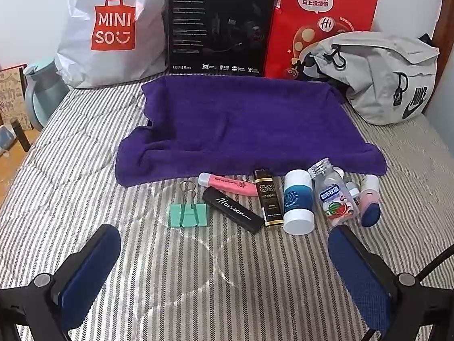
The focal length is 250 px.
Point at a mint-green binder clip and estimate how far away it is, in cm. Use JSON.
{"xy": [183, 214], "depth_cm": 27.0}
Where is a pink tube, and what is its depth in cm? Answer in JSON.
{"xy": [205, 180], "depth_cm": 30.9}
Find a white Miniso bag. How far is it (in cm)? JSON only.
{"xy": [113, 38], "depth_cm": 38.5}
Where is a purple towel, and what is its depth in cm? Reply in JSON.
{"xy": [221, 125], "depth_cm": 38.9}
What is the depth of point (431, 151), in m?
0.41
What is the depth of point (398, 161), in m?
0.38
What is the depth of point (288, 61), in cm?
49.0
